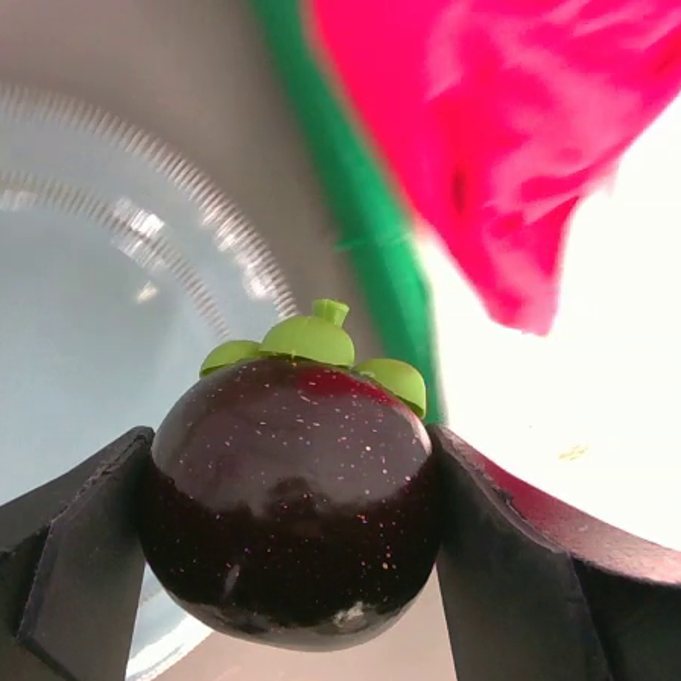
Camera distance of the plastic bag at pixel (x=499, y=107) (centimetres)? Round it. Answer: 19 cm
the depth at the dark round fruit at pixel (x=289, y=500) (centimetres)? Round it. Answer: 10 cm
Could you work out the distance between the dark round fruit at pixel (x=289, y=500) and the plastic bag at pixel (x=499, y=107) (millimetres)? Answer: 149 mm
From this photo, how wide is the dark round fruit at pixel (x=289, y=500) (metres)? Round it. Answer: 0.06 m
